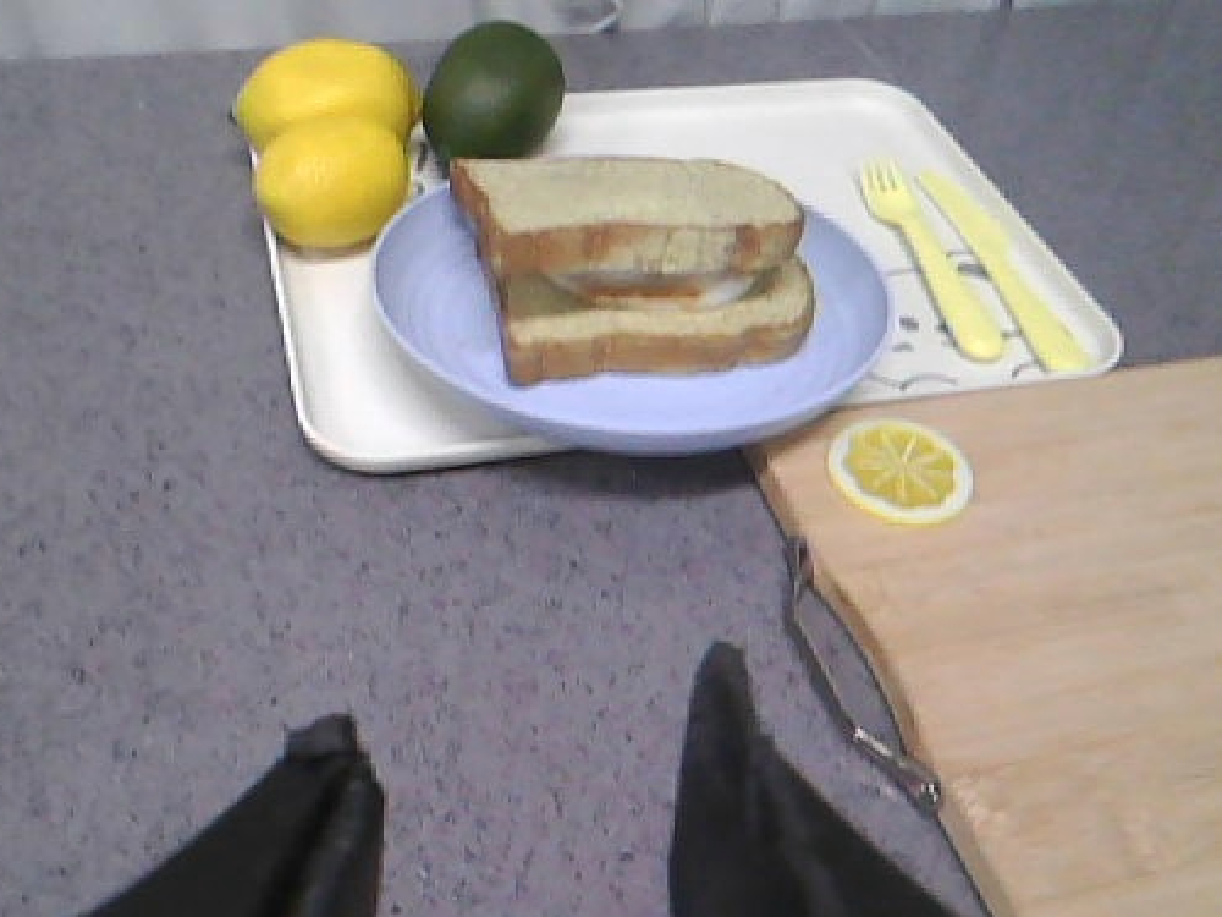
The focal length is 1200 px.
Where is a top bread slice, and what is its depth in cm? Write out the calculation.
Location: (634, 218)
Edges: (470, 218), (802, 218)
Apparent size = 802 - 470 = 332 px
Real size ≈ 13.5 cm
Depth = focal length * real size / apparent size = 1200 * 13.5 / 332 = 48.8 cm
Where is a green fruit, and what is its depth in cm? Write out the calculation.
Location: (497, 84)
Edges: (426, 89), (563, 89)
Apparent size = 563 - 426 = 137 px
Real size ≈ 6.8 cm
Depth = focal length * real size / apparent size = 1200 * 6.8 / 137 = 59.6 cm
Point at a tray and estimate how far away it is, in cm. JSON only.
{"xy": [372, 414], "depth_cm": 49.5}
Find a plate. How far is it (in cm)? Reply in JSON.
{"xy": [433, 294], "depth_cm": 52.6}
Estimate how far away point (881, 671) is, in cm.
41.8
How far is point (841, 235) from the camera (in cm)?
54.6
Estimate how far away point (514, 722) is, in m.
0.406
